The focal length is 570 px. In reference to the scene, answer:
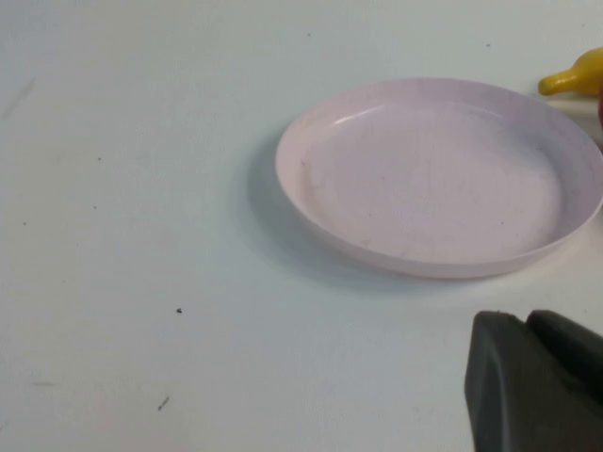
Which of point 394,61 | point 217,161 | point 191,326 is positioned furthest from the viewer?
point 394,61

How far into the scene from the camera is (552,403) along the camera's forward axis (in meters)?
0.076

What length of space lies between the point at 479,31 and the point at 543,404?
468mm

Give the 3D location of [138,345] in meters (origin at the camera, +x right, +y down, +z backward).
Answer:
(-0.075, 0.053, -0.269)

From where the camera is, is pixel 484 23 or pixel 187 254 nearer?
pixel 187 254

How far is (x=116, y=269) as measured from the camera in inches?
12.09

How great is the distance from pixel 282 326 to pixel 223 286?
0.041 meters

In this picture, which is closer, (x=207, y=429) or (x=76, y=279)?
(x=207, y=429)

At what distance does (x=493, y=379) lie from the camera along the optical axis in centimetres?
9.8

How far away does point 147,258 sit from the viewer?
1.022 ft

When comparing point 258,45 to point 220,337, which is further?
point 258,45

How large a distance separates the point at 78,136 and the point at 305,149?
0.167m

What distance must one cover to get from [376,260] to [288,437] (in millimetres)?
100

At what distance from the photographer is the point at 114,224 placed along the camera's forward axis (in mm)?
335

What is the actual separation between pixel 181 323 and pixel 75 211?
119mm

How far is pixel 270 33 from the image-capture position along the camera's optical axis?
1.690 feet

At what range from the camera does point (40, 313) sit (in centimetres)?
28.8

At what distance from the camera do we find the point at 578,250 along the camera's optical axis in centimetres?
29.2

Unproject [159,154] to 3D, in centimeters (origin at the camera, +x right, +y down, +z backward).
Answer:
(-9.3, -5.3, -38.4)

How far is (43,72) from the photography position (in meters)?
0.490

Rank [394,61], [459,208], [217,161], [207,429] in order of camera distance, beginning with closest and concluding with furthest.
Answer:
[207,429] → [459,208] → [217,161] → [394,61]

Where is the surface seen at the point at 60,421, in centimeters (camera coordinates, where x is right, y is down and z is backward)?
(-10.0, 8.0, -24.3)

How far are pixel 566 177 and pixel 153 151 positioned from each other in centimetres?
26.1
